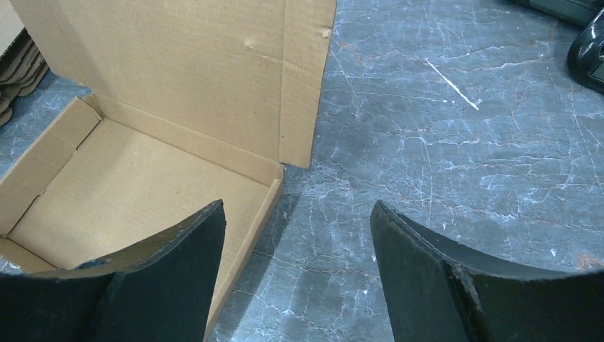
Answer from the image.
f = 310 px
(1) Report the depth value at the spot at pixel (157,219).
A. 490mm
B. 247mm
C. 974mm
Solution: B.
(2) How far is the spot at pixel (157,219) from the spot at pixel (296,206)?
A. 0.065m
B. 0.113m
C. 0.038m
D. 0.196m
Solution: B.
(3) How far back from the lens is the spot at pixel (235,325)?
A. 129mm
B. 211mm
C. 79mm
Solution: B.
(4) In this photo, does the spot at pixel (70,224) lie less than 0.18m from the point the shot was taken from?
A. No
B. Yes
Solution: A.
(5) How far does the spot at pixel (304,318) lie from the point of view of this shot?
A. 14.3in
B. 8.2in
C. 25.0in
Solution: B.
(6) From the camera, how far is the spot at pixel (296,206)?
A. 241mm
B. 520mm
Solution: A.
